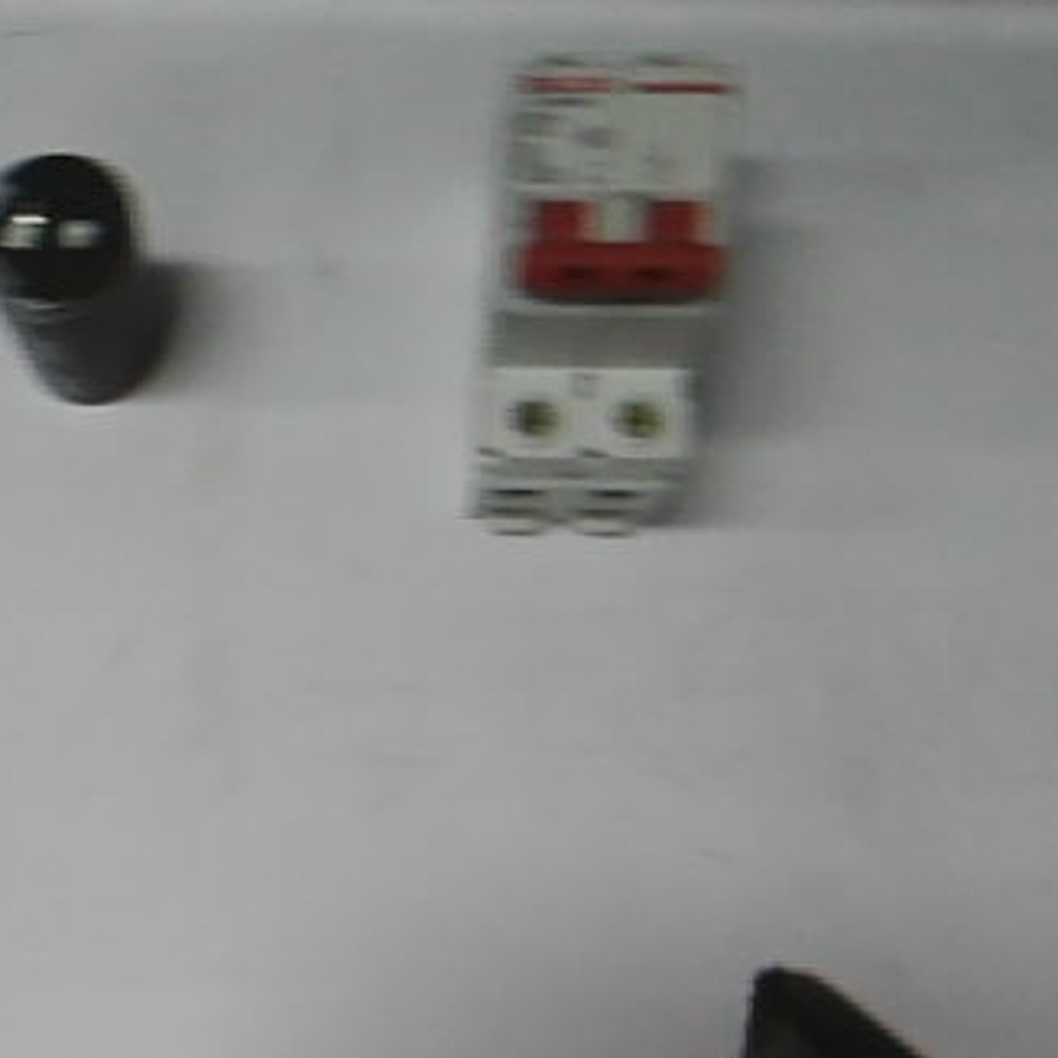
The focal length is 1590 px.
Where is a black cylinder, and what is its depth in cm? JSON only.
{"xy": [60, 270], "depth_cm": 28.1}
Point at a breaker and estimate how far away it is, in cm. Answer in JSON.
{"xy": [608, 238], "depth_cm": 25.1}
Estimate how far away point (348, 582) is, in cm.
31.4
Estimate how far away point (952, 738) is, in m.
0.302
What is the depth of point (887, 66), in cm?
33.3
